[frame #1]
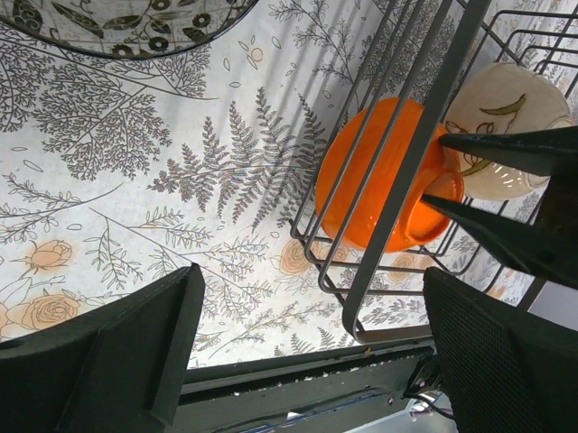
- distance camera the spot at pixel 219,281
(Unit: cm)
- 29 centimeters
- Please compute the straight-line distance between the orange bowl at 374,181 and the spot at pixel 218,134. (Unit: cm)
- 10 centimeters
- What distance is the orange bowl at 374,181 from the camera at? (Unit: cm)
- 23 centimeters
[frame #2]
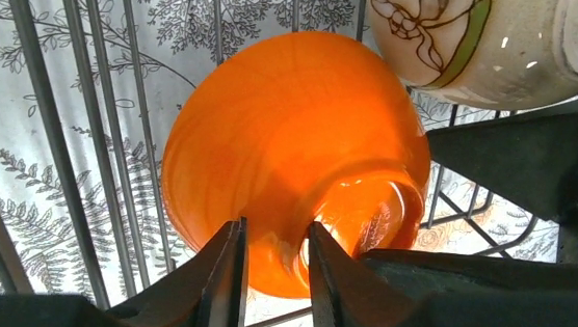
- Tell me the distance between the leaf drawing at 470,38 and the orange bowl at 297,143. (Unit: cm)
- 7 centimeters
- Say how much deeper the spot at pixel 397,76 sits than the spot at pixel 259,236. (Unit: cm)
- 3 centimeters
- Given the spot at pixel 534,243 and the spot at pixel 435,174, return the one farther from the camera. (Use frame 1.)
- the spot at pixel 435,174
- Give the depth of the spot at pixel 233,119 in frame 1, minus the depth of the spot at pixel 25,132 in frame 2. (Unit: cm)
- 7 centimeters
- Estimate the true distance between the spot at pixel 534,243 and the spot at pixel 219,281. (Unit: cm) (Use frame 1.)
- 21 centimeters
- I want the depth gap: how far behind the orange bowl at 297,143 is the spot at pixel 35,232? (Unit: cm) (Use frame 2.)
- 5 centimeters
